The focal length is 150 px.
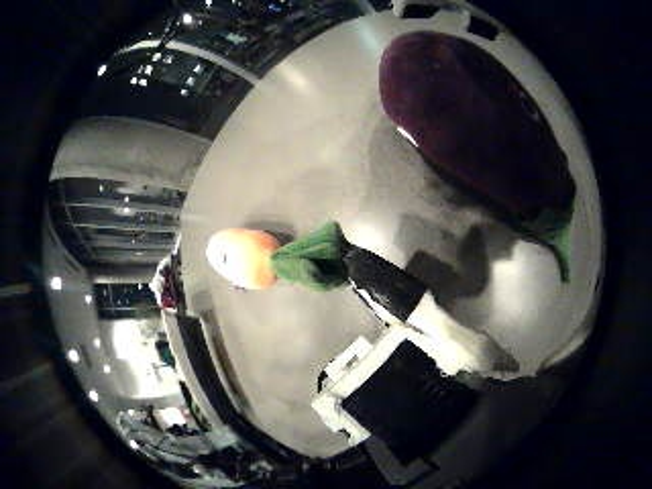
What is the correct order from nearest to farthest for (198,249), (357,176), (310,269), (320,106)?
(310,269), (357,176), (320,106), (198,249)

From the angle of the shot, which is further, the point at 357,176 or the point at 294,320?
the point at 294,320

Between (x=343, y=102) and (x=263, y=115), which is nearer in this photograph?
(x=343, y=102)

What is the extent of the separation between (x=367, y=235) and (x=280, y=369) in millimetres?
214

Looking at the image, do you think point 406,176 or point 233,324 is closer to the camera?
point 406,176

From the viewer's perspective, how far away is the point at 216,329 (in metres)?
0.30

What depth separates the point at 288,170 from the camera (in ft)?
0.57

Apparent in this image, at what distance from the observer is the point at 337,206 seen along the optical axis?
0.14 metres

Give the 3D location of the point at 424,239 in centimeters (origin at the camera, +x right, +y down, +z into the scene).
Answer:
(7.1, -0.1, 9.6)

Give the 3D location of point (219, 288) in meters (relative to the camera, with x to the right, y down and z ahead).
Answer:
(-0.219, 0.100, 0.277)

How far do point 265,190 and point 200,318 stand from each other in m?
0.37

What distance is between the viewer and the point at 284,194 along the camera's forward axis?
0.17 metres

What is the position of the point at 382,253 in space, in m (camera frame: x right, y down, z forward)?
(0.045, 0.010, 0.112)

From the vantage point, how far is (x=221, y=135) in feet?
1.19

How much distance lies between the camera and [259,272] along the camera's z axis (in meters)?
0.13

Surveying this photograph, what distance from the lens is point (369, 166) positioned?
12.0 cm

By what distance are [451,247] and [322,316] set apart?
12.2 centimetres

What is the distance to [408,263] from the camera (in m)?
0.10

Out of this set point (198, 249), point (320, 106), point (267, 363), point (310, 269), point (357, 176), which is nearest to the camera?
point (310, 269)

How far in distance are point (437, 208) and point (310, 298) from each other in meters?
0.13

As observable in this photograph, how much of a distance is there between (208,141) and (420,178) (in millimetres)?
1855

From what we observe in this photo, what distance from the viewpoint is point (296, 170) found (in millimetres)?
166

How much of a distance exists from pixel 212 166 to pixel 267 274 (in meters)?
0.43
